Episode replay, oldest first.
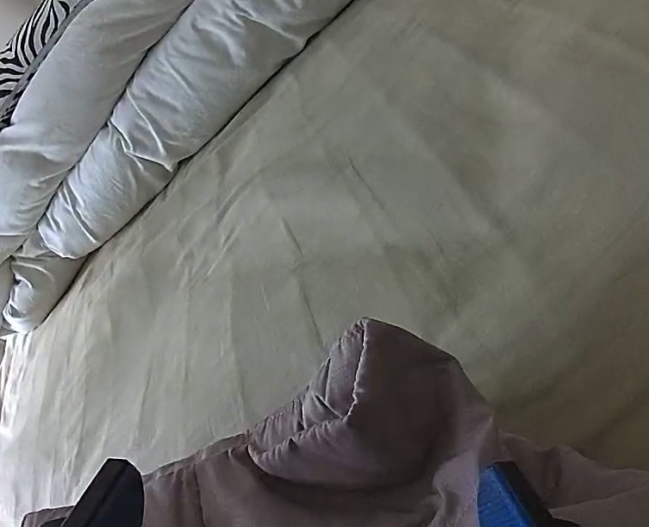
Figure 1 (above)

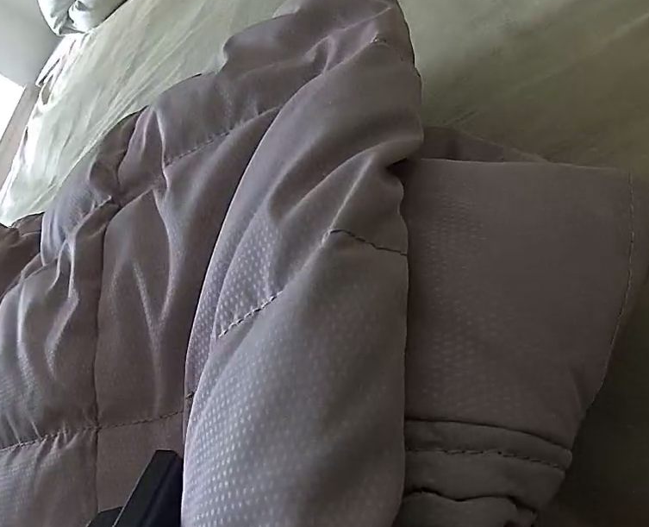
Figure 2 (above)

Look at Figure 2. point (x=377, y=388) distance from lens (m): 0.075
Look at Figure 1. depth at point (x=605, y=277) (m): 0.217
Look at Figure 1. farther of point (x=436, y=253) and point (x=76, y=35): point (x=76, y=35)
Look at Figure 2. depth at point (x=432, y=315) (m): 0.083
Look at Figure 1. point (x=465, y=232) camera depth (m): 0.294
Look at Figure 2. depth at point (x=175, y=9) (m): 0.555
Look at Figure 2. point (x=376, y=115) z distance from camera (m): 0.103
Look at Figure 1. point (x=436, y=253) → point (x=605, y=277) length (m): 0.106
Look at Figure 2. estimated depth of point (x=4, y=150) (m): 1.568
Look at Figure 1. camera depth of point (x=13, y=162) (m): 0.688
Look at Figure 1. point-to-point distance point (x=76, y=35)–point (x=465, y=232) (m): 0.589
